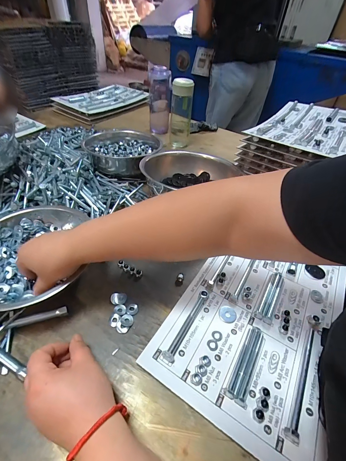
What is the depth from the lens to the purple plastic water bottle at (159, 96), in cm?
88.6
